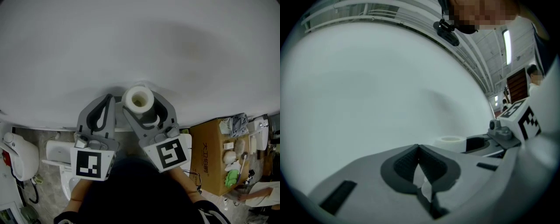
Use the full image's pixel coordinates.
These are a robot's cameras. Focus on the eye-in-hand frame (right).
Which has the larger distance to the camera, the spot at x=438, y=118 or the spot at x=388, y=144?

The spot at x=438, y=118.

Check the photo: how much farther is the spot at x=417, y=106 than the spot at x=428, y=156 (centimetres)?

11.0 centimeters.

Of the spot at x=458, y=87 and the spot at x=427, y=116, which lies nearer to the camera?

The spot at x=427, y=116.

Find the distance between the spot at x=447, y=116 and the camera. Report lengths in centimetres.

23.5 centimeters.

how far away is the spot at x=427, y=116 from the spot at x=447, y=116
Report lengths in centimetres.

8.8 centimeters.

